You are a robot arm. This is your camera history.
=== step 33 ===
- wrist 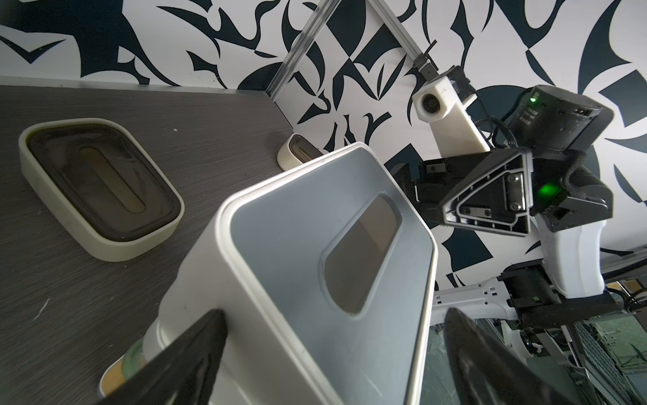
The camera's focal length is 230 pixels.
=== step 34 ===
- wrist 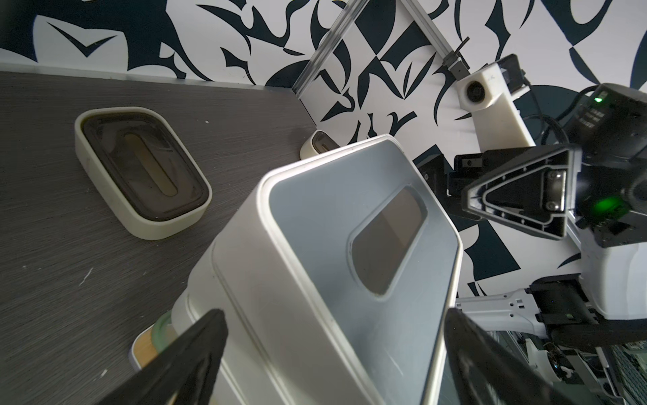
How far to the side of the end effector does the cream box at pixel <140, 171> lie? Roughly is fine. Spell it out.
Eleven inches to the left.
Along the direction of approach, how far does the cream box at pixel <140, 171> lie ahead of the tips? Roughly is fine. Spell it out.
Ten inches.
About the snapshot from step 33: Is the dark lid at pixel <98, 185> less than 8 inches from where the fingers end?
No.
